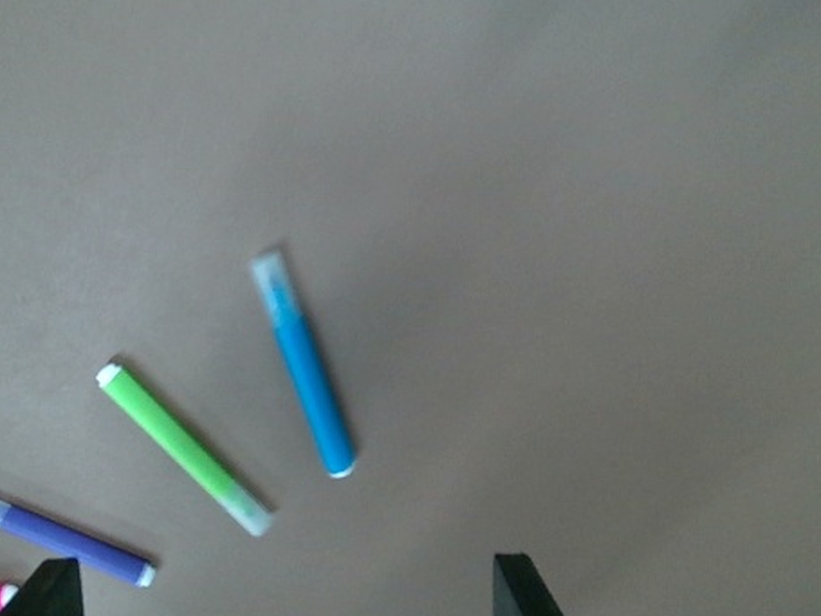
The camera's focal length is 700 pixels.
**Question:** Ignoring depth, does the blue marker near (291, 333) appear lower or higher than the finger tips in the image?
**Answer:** higher

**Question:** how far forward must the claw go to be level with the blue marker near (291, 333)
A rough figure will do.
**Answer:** about 20 cm

